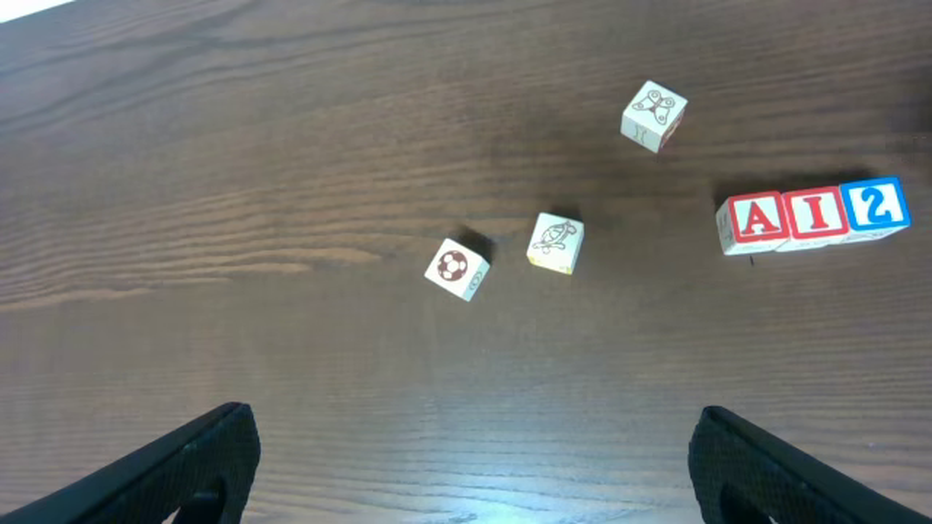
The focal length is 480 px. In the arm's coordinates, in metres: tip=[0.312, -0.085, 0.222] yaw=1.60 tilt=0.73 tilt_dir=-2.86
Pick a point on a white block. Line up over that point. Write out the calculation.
White block: pixel (457, 270)
Spot straight below the gripper: (544, 396)
Gap right in the picture ≈ -0.053 m
Gap up in the picture ≈ 0.082 m
Picture right, in the arm's axes = (cos(yaw), sin(yaw)) = (cos(1.60), sin(1.60)) = (-0.029, 1.000)
Picture up, in the arm's axes = (-sin(yaw), cos(yaw)) = (-1.000, -0.029)
Move = gap right × picture right + gap up × picture up = -0.053 × (-0.029, 1.000) + 0.082 × (-1.000, -0.029) = (-0.080, -0.055) m
New position = tip + move = (0.312, -0.085) + (-0.080, -0.055) = (0.232, -0.140) m
Distance to move = √((-0.080)² + (-0.055)²) = 0.097 m
Lined up before the move (within 0.02 m)? 0.097 ≥ 0.02, so no
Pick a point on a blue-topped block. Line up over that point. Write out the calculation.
Blue-topped block: pixel (875, 201)
Spot straight below the gripper: (544, 396)
Gap right in the picture ≈ 0.191 m
Gap up in the picture ≈ 0.109 m
Picture right, in the arm's axes = (cos(yaw), sin(yaw)) = (cos(1.60), sin(1.60)) = (-0.029, 1.000)
Picture up, in the arm's axes = (-sin(yaw), cos(yaw)) = (-1.000, -0.029)
Move = gap right × picture right + gap up × picture up = 0.191 × (-0.029, 1.000) + 0.109 × (-1.000, -0.029) = (-0.115, 0.188) m
New position = tip + move = (0.312, -0.085) + (-0.115, 0.188) = (0.197, 0.103) m
Distance to move = √((-0.115)² + 0.188²) = 0.220 m
Lined up before the move (within 0.02 m)? 0.220 ≥ 0.02, so no
